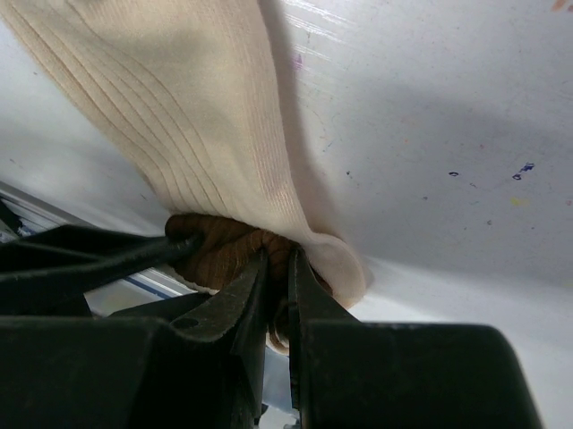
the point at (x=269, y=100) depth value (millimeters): 97
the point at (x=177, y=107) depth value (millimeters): 114
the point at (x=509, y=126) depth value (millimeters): 80
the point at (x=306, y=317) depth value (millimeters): 77
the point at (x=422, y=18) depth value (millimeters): 70
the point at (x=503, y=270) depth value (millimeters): 119
